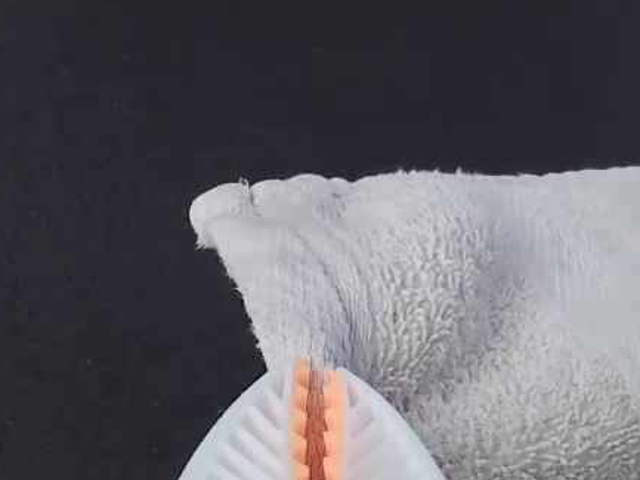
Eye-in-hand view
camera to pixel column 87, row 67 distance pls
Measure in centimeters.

23.6 cm.

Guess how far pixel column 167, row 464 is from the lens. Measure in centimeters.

The depth is 18.9 cm.

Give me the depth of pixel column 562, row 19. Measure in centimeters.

The depth is 26.6 cm.

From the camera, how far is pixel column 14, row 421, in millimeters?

The depth is 189 mm.

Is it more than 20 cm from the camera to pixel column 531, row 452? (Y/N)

N

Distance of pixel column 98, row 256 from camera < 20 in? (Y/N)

Y

